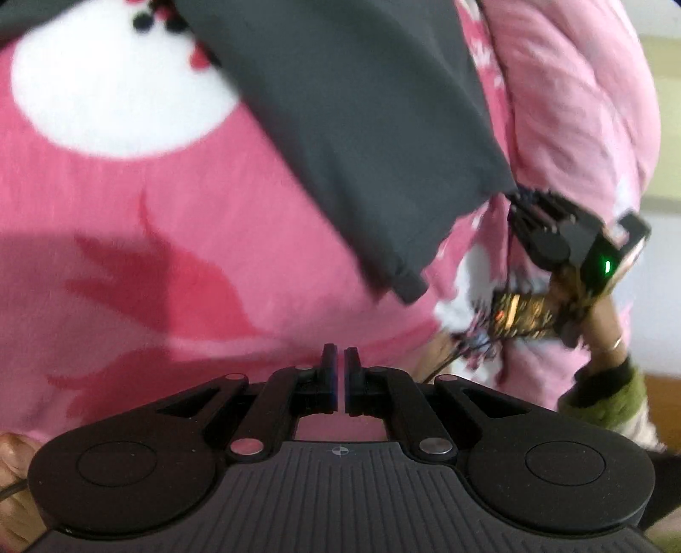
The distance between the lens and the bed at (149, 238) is 107 mm.
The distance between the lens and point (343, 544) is 35 mm.
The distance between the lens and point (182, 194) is 114 mm.
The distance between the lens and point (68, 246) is 82 mm.
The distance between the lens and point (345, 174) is 163 mm.
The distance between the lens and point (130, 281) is 104 mm.
